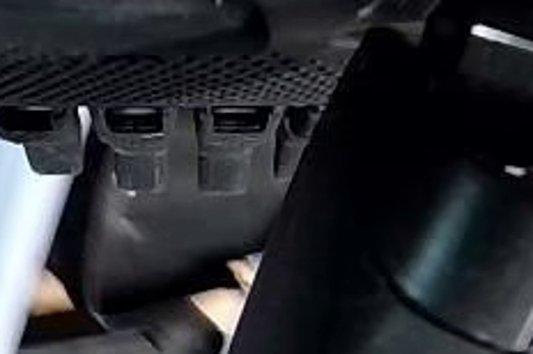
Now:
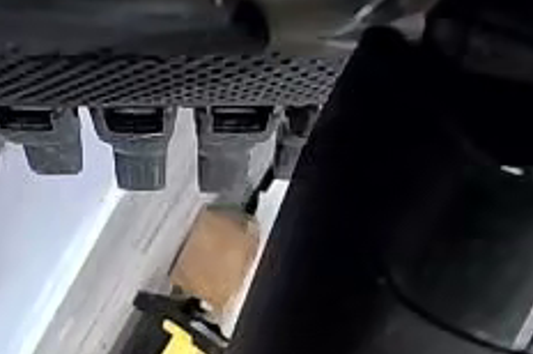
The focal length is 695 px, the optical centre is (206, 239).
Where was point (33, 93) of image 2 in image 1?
on the gripper
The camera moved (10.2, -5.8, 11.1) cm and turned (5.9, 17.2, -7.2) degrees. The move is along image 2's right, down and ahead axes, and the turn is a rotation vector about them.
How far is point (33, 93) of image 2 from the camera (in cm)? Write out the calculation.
In image 1: it moves with the camera, so can't triangulate
Estimated depth ≈ 9.7 cm
